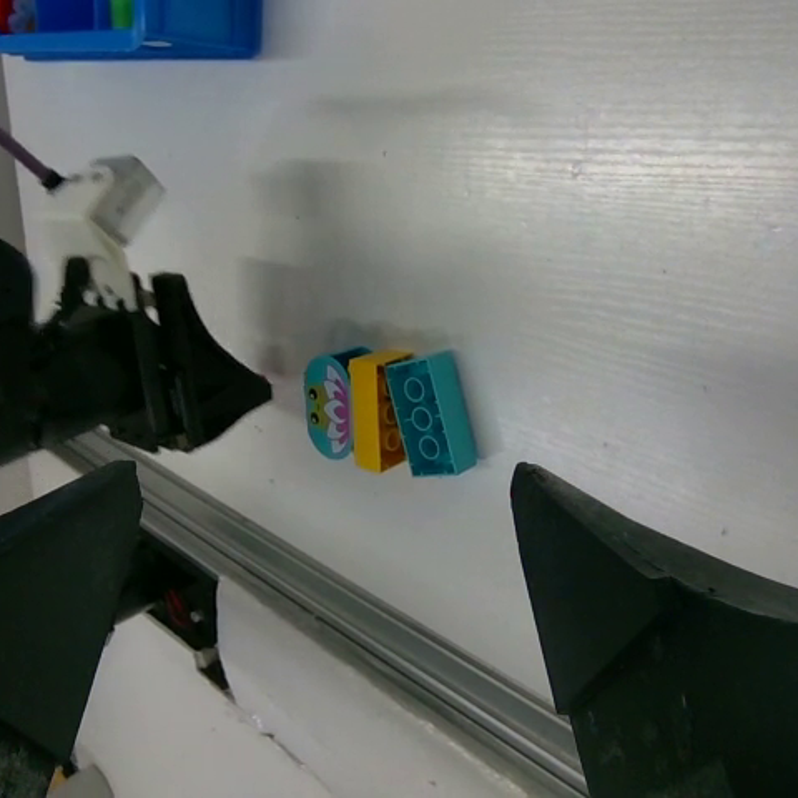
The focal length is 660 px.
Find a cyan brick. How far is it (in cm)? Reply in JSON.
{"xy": [431, 413], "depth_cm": 34.2}
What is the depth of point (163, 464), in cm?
60.1
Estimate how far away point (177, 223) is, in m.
0.497
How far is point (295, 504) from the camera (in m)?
0.477
